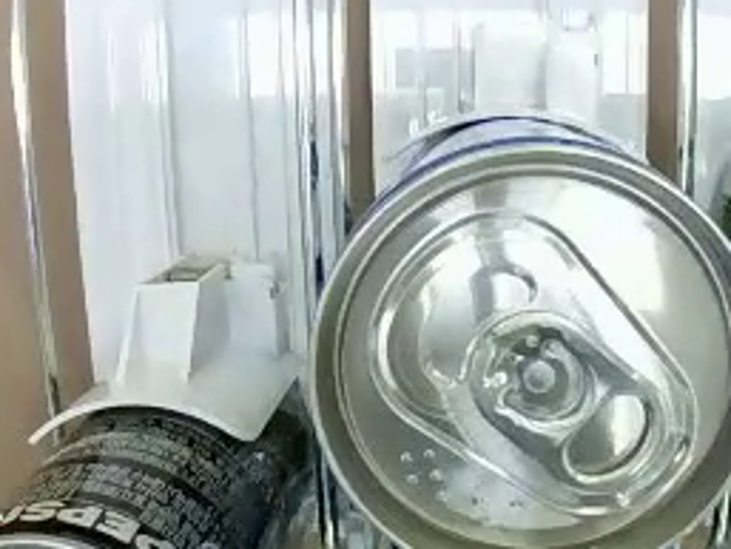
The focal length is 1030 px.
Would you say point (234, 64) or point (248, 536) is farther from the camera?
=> Point (234, 64)
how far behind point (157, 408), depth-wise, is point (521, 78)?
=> 0.043 meters
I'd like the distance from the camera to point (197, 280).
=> 0.225 meters
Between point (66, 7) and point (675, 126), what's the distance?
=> 0.149 meters
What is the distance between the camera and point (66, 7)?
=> 0.243 meters
